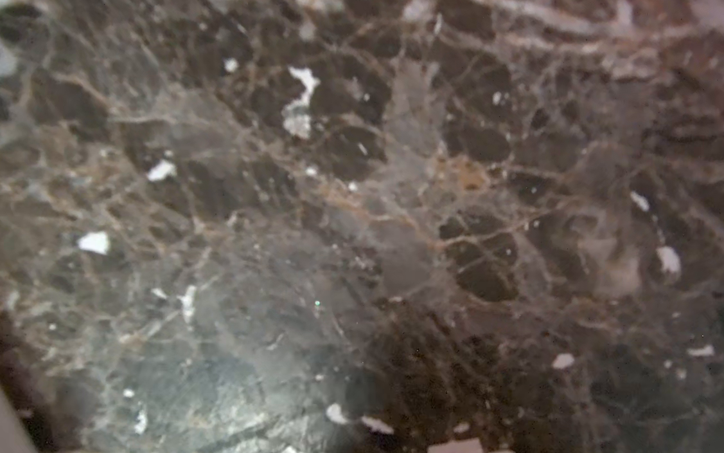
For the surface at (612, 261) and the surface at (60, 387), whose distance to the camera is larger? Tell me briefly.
The surface at (60, 387), it's more distant.
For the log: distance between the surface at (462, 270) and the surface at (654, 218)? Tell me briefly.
I get 41 millimeters.
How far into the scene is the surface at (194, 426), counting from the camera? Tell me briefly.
Around 98 millimeters.
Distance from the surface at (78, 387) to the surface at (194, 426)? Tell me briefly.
I get 26 millimeters.
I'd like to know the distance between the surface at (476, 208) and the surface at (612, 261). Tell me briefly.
Straight line: 30 millimeters.
